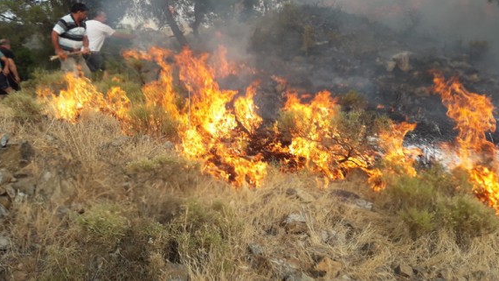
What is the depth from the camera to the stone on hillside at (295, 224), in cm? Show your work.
Edges: (282, 223), (306, 223)
Actual size across the line of sight ~ 25.5 cm
Size in pixels = 306 - 282 = 24 px
Focal length ~ 320 px
Distance = focal length * actual size / size in pixels = 320 * 25.5 / 24 = 340.0 cm
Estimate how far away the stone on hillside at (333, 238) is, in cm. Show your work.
Edges: (320, 236), (346, 239)
Actual size across the line of sight ~ 26.1 cm
Size in pixels = sqrt((346 - 320)**2 + (239 - 236)**2) = 26 px
Distance = focal length * actual size / size in pixels = 320 * 26.1 / 26 = 321.2 cm
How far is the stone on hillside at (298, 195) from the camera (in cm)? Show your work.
Edges: (286, 189), (314, 200)
Actual size across the line of sight ~ 36.1 cm
Size in pixels = sqrt((314 - 286)**2 + (200 - 189)**2) = 30 px
Distance = focal length * actual size / size in pixels = 320 * 36.1 / 30 = 385.1 cm
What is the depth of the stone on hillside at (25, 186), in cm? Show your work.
Edges: (11, 185), (35, 185)
Actual size across the line of sight ~ 24.0 cm
Size in pixels = 35 - 11 = 24 px
Distance = focal length * actual size / size in pixels = 320 * 24.0 / 24 = 320.0 cm
